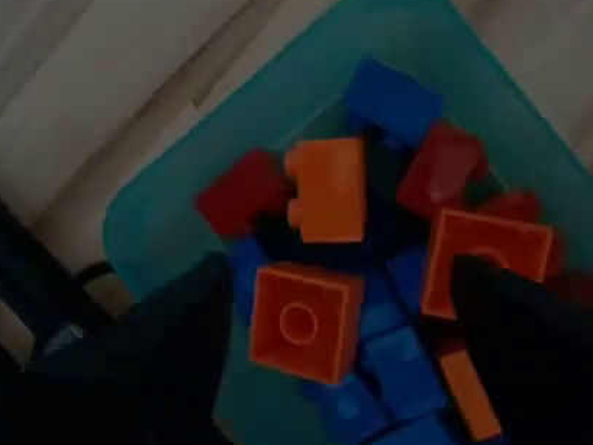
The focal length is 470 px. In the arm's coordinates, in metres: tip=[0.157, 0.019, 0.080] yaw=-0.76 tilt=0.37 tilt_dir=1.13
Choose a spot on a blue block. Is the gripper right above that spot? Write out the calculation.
Blue block: pixel (387, 99)
Going straight down, the gripper lands at: (355, 250)
Error right in the picture ≈ 0.012 m
Error up in the picture ≈ 0.053 m
Picture right, in the arm's axes = (cos(yaw), sin(yaw)) = (cos(-0.76), sin(-0.76)) = (0.725, -0.689)
Picture up, in the arm's axes = (-sin(yaw), cos(yaw)) = (0.689, 0.725)
Move = error right × picture right + error up × picture up = 0.012 × (0.725, -0.689) + 0.053 × (0.689, 0.725) = (0.045, 0.030) m
Goal = tip + move = (0.157, 0.019) + (0.045, 0.030) = (0.202, 0.049) m
Distance to move = √(0.045² + 0.030²) = 0.054 m
Lined up (within 0.02 m)? 0.054 ≥ 0.02, so no
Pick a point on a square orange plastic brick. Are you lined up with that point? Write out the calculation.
Square orange plastic brick: pixel (308, 296)
Going straight down, the gripper lands at: (355, 250)
Error right in the picture ≈ -0.015 m
Error up in the picture ≈ -0.013 m
Picture right, in the arm's axes = (cos(yaw), sin(yaw)) = (cos(-0.76), sin(-0.76)) = (0.725, -0.689)
Picture up, in the arm's axes = (-sin(yaw), cos(yaw)) = (0.689, 0.725)
Move = error right × picture right + error up × picture up = -0.015 × (0.725, -0.689) + (-0.013) × (0.689, 0.725) = (-0.020, 0.001) m
Goal = tip + move = (0.157, 0.019) + (-0.020, 0.001) = (0.137, 0.020) m
Distance to move = √((-0.020)² + 0.001²) = 0.02002 m
Lined up (within 0.02 m)? 0.02002 ≥ 0.02, so no
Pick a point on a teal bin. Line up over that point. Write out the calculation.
Teal bin: pixel (395, 23)
Going straight down, the gripper lands at: (355, 250)
Error right in the picture ≈ 0.015 m
Error up in the picture ≈ 0.075 m
Picture right, in the arm's axes = (cos(yaw), sin(yaw)) = (cos(-0.76), sin(-0.76)) = (0.725, -0.689)
Picture up, in the arm's axes = (-sin(yaw), cos(yaw)) = (0.689, 0.725)
Move = error right × picture right + error up × picture up = 0.015 × (0.725, -0.689) + 0.075 × (0.689, 0.725) = (0.063, 0.044) m
Goal = tip + move = (0.157, 0.019) + (0.063, 0.044) = (0.220, 0.063) m
Distance to move = √(0.063² + 0.044²) = 0.077 m
Lined up before the move (within 0.02 m)? 0.077 ≥ 0.02, so no
